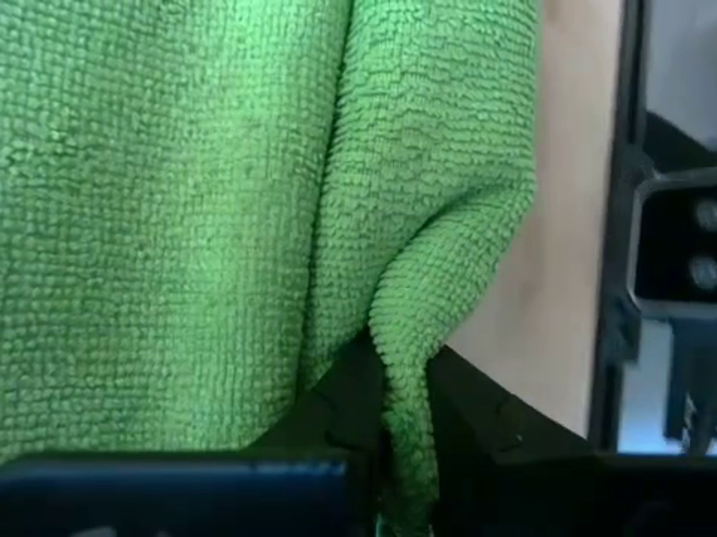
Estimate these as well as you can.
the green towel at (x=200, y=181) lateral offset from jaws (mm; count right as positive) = -40
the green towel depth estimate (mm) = 90
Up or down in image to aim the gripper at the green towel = up
